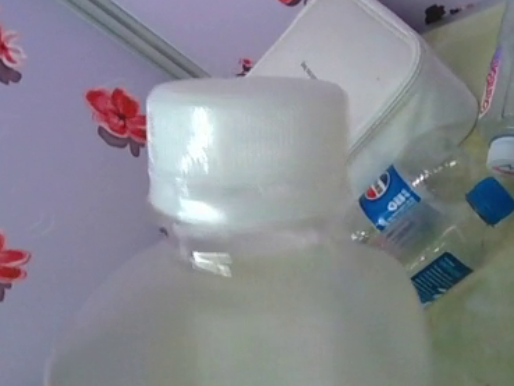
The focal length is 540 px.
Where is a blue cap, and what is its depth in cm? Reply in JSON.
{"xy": [488, 201], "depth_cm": 37.7}
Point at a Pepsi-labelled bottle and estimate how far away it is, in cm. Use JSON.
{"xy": [394, 195], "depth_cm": 42.4}
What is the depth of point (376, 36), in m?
0.482
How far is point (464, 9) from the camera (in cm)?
58.7
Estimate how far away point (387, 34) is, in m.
0.472
